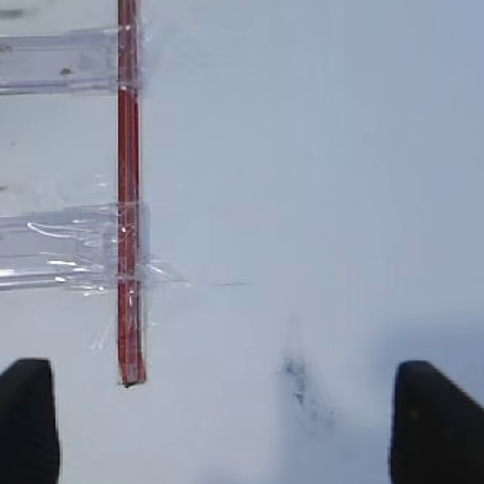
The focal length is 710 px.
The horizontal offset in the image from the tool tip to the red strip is 0.04 m left.
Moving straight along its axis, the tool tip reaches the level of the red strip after 0.16 m.
